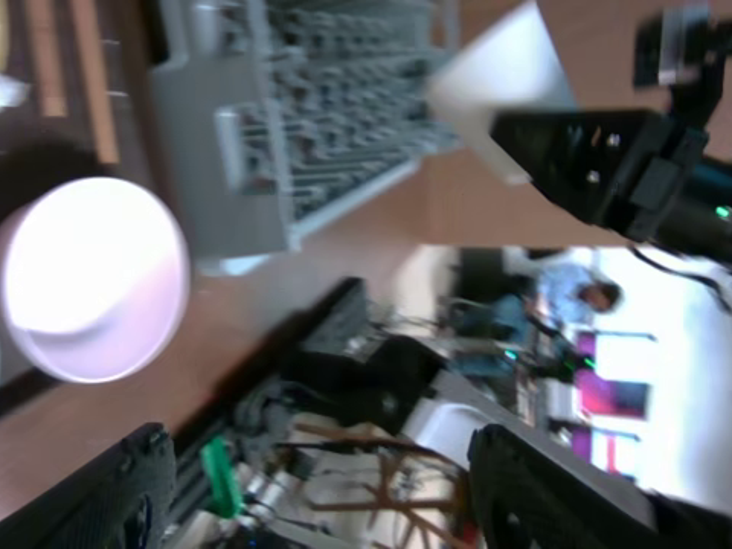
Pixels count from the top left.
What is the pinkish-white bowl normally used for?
It is normally used for holding or serving food.

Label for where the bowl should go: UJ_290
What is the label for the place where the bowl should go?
UJ_290

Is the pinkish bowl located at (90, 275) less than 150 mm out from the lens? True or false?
False

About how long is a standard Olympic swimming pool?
A standard Olympic swimming pool is 50 metres long.

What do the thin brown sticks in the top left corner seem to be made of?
Wood, by the look of it

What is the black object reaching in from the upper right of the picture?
It is a black robot gripper holding something white.

